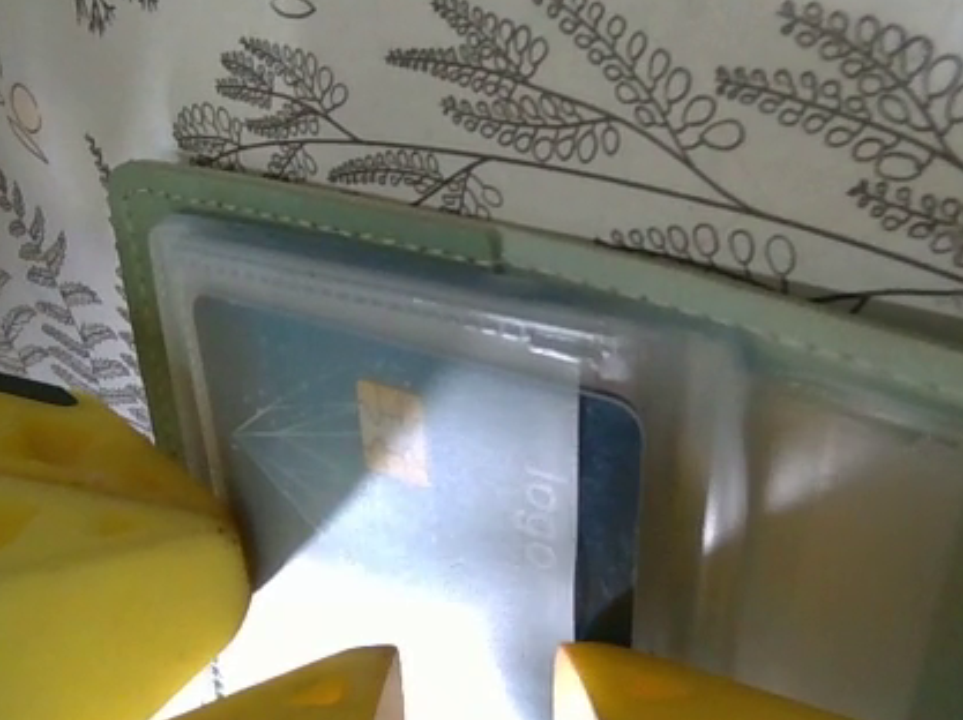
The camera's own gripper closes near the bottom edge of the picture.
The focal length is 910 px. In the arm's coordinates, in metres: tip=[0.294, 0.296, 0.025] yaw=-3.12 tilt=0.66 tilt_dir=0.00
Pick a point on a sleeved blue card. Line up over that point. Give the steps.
Sleeved blue card: pixel (608, 471)
Going straight down, the gripper lands at: (540, 632)
Error right in the image ≈ 0.006 m
Error up in the image ≈ 0.023 m
Image right, in the arm's axes = (cos(yaw), sin(yaw)) = (cos(-3.12), sin(-3.12)) = (-1.000, -0.022)
Image up, in the arm's axes = (-sin(yaw), cos(yaw)) = (0.022, -1.000)
Move = error right · image right + error up · image up = 0.006 · (-1.000, -0.022) + 0.023 · (0.022, -1.000) = (-0.005, -0.023) m
New position = tip + move = (0.294, 0.296) + (-0.005, -0.023) = (0.289, 0.273) m
Distance to move = √((-0.005)² + (-0.023)²) = 0.024 m
Lined up to begin with (within 0.02 m)? 0.024 ≥ 0.02, so no
